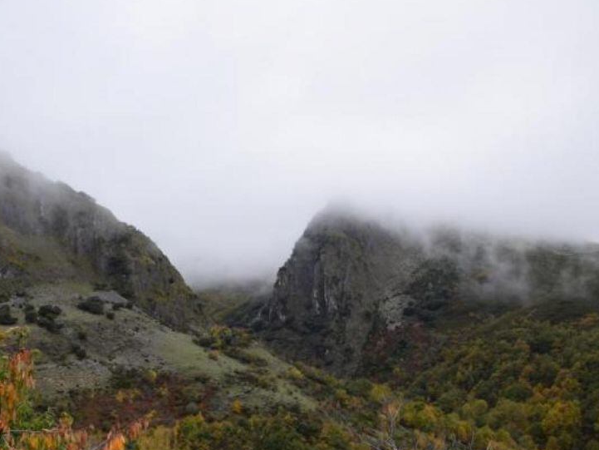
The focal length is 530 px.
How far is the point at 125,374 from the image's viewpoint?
220 ft

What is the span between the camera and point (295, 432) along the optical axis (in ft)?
186

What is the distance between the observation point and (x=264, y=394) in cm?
6791

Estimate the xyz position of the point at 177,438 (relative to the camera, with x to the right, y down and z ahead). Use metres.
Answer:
(-12.16, 21.29, 51.49)

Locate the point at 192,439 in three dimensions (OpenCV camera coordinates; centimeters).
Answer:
(-1075, 2151, 5198)

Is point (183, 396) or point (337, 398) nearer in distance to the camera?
point (183, 396)

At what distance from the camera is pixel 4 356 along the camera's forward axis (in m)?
8.49

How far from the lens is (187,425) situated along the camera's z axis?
178ft

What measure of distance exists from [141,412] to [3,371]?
178ft

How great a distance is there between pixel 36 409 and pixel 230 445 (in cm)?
2092

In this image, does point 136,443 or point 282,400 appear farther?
point 282,400

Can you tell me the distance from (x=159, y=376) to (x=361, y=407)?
96.5 ft

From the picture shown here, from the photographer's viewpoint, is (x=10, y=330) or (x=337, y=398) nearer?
(x=10, y=330)

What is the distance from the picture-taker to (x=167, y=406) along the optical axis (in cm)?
6138

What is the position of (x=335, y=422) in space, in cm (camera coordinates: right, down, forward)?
(372, 2131, 5748)

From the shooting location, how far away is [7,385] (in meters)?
6.16

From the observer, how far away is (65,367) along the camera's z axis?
2544 inches

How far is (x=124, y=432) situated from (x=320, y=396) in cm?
7451

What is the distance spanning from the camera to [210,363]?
77.4 metres

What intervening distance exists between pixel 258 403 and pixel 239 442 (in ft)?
40.2

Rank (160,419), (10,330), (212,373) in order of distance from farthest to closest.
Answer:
1. (212,373)
2. (160,419)
3. (10,330)

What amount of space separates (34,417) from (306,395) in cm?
6632

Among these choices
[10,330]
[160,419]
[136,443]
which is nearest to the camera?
[10,330]
